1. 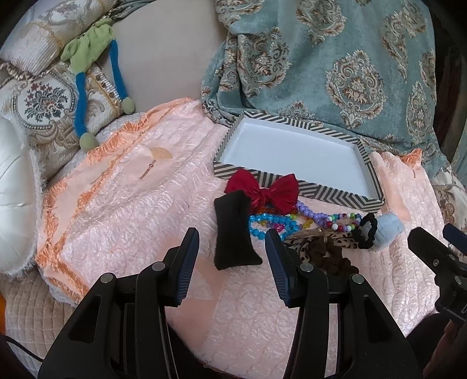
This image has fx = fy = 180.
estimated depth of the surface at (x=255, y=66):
43.6 centimeters.
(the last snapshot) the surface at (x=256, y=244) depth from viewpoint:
23.6 centimeters.
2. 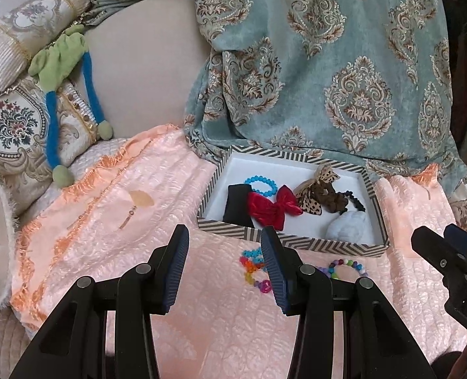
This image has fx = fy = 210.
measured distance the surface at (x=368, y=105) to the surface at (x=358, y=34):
20.7 centimeters.
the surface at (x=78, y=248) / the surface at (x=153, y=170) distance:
25.0 centimeters.
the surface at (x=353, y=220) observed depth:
29.6 centimeters.
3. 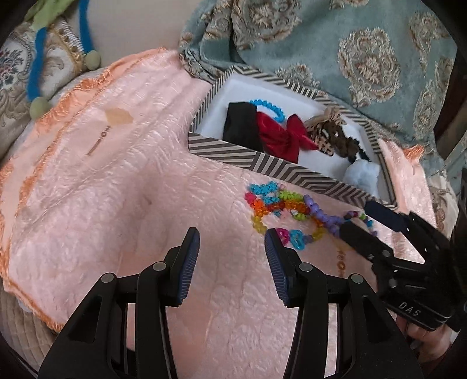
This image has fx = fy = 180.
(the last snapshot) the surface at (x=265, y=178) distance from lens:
21.4 centimeters.
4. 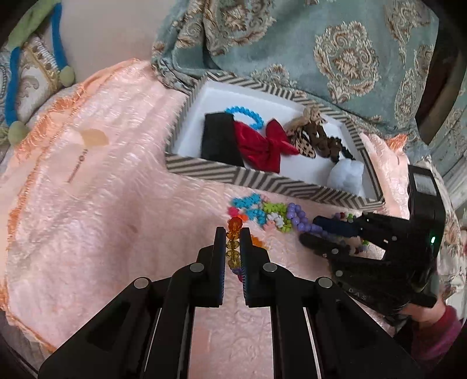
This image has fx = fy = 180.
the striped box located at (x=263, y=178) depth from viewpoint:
19.5 centimeters.
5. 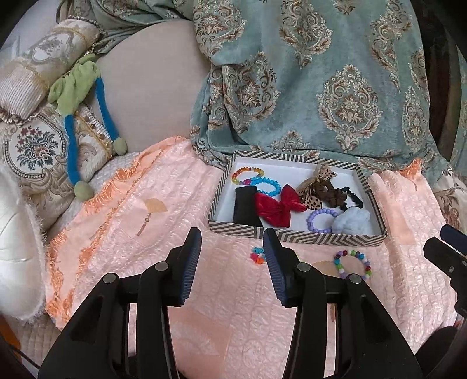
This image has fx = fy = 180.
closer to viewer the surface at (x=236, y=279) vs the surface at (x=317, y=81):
The surface at (x=236, y=279).
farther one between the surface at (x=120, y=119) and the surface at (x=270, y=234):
The surface at (x=120, y=119).
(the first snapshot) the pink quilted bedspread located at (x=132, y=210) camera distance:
23.9 centimeters.
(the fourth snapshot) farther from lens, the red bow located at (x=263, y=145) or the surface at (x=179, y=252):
The red bow located at (x=263, y=145).
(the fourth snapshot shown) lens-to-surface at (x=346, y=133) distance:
33.2 centimeters.
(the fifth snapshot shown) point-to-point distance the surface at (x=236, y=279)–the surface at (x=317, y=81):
52.3 centimeters.
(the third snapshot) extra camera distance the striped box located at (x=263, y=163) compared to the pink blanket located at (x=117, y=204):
5.6 centimeters.
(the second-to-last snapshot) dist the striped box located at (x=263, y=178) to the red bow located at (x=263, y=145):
5.8 centimeters.
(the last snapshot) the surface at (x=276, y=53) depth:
37.2 centimeters.
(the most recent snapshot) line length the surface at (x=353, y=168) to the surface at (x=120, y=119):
84.7 centimeters.
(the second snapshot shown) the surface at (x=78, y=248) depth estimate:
28.4 centimeters.
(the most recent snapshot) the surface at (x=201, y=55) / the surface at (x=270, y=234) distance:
56.3 centimeters.
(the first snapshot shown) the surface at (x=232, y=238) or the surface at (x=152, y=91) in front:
The surface at (x=232, y=238).
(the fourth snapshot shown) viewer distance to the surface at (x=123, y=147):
21.5 centimeters.
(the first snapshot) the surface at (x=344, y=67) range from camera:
36.1 centimeters.
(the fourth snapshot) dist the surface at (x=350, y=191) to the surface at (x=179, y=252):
22.1 centimeters.
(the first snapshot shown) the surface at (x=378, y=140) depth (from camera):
42.0 centimeters.
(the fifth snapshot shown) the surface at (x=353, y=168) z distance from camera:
39.3 centimeters.
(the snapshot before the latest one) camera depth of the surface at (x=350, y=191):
20.5 centimeters.
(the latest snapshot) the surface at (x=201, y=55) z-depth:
43.6 centimeters.
